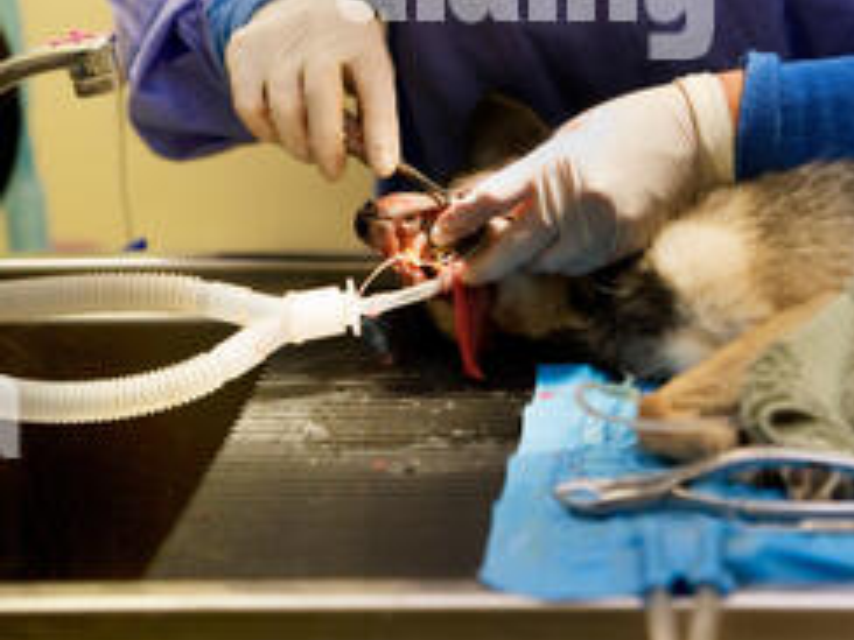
The camera is separated from the white latex glove seen at (600, 183) by 141 centimetres.
The metal forceps seen at (757, 501) lies at roughly 117 centimetres from the camera.
Point (754, 201) sits 144 centimetres from the camera.
In this image, the depth of point (526, 316) is roughly 145 centimetres.
Straight-line distance, the metal forceps seen at (757, 501) to the white latex glove seen at (600, 183): 28 centimetres.
